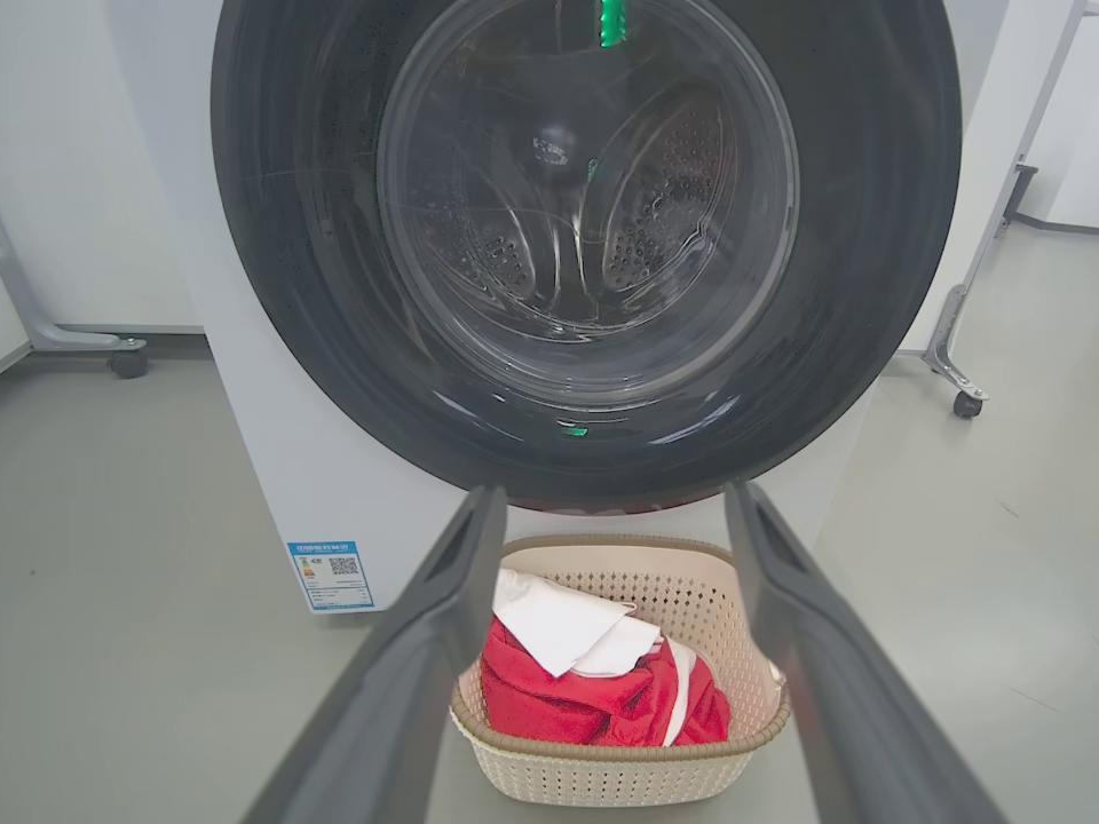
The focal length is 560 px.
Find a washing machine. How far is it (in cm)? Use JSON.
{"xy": [558, 219], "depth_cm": 44.9}
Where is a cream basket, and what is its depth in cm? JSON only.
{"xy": [659, 573], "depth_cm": 57.5}
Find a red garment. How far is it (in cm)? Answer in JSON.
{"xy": [568, 711], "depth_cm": 47.0}
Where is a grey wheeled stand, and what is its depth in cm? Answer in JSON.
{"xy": [970, 398], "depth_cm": 110.4}
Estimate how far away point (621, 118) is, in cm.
40.6
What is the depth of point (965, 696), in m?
0.592
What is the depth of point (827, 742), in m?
0.062
